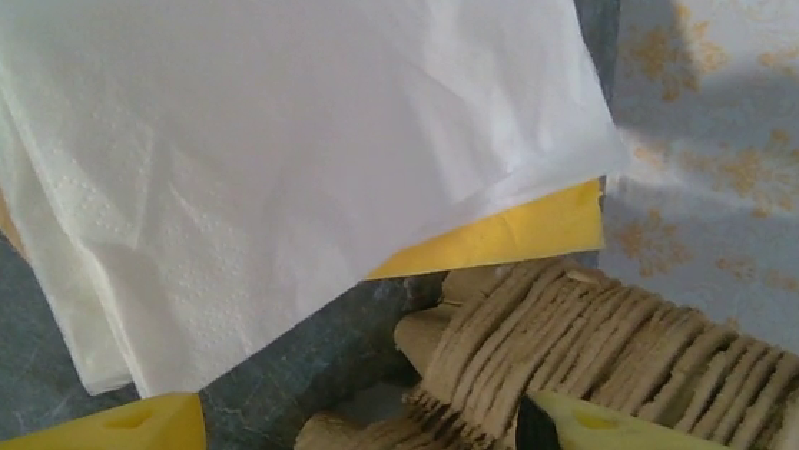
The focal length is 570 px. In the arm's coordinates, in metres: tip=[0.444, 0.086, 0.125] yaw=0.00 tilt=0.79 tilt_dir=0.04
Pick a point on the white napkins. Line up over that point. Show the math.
White napkins: at (258, 83)
Spot straight below the gripper: (232, 330)
Error right in the picture ≈ 0.022 m
Error up in the picture ≈ 0.046 m
Picture right, in the arm's axes = (cos(yaw), sin(yaw)) = (cos(0.00), sin(0.00)) = (1.000, 0.000)
Picture up, in the arm's axes = (-sin(yaw), cos(yaw)) = (0.000, 1.000)
Move = error right × picture right + error up × picture up = 0.022 × (1.000, 0.000) + 0.046 × (0.000, 1.000) = (0.022, 0.046) m
New position = tip + move = (0.444, 0.086) + (0.022, 0.046) = (0.466, 0.132) m
Distance to move = √(0.022² + 0.046²) = 0.051 m
Lined up to begin with (within 0.02 m)? 0.051 ≥ 0.02, so no
